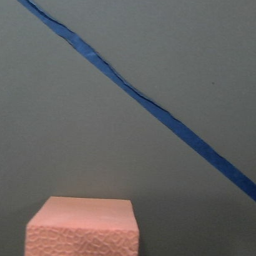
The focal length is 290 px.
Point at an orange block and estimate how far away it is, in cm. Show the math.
Position in the image: (82, 228)
Opposite edges: (27, 226), (137, 226)
Span in pixels = 137 - 27 = 110 px
Physical span: about 5.8 cm
Distance from the camera = focal length * physical span / span in pixels = 290 * 5.8 / 110 = 15.3 cm
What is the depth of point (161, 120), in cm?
21.8
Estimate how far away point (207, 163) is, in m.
0.216
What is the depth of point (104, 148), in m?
0.217
